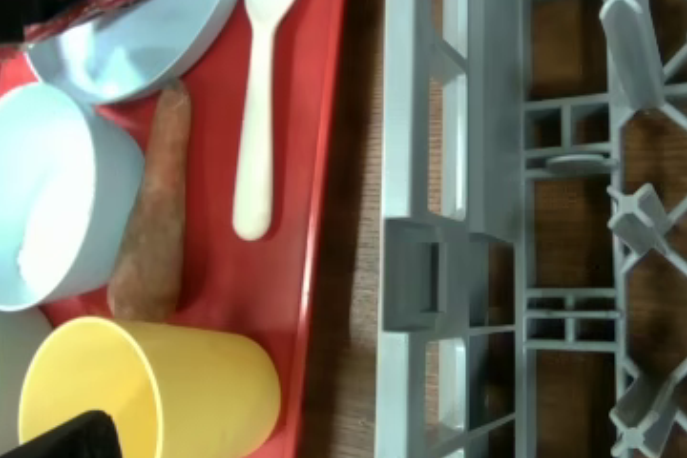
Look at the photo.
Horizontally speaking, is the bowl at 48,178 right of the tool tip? Nope
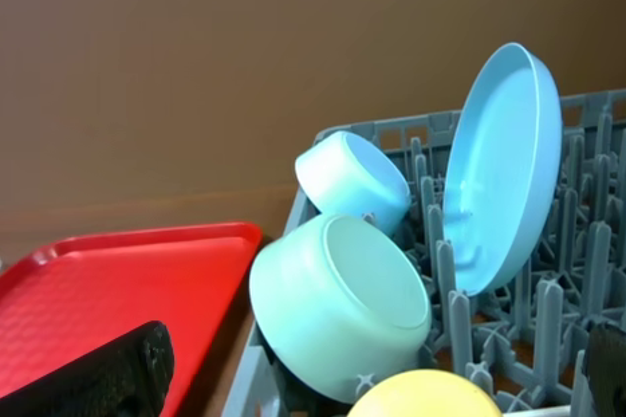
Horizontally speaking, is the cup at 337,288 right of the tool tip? Nope
